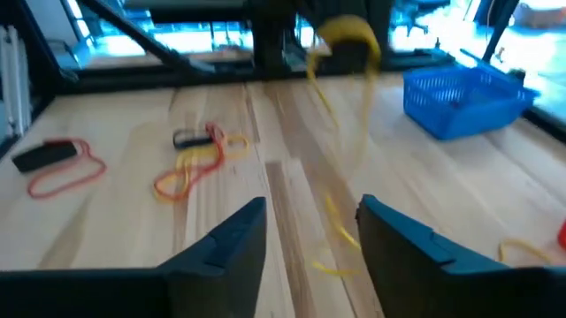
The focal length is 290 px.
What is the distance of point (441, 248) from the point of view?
0.215ft

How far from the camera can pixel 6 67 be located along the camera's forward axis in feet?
1.27

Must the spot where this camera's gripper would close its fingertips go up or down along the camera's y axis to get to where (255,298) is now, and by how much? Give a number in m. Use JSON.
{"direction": "down", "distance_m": 0.023}

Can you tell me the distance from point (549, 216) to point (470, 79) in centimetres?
25.8

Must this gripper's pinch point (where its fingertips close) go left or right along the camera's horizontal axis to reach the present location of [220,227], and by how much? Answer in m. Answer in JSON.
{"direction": "left", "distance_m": 0.028}

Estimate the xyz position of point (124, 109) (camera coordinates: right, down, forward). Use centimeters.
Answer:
(-25.7, -7.8, 44.6)

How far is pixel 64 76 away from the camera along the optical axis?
454mm

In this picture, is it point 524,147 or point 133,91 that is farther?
point 133,91

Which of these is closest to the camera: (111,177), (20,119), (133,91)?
(111,177)

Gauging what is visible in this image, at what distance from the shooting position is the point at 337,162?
355 millimetres

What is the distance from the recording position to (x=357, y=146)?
15.09 inches

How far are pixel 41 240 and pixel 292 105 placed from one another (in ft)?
1.15

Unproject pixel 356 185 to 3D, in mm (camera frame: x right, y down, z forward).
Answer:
(78, 30, 327)

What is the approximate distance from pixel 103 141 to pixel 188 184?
6.10 inches

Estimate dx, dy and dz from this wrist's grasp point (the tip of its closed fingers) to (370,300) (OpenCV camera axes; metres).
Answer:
(0.055, 0.095, 0.119)

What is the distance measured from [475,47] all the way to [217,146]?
11.686ft

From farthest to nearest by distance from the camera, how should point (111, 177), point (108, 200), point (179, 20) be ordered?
point (179, 20), point (111, 177), point (108, 200)

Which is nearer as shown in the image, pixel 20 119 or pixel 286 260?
pixel 286 260

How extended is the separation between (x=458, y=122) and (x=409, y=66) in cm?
24.3

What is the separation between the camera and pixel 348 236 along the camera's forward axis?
275mm

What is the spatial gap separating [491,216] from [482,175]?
0.219 ft

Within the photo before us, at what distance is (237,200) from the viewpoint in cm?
30.5

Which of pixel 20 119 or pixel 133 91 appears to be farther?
pixel 133 91

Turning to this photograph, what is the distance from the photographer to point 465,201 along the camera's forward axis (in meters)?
0.31

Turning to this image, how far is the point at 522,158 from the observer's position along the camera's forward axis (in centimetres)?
36.8

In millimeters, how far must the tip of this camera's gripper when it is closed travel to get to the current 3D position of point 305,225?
180

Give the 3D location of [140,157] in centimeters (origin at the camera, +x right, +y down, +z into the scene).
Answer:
(-18.5, -0.1, 35.7)
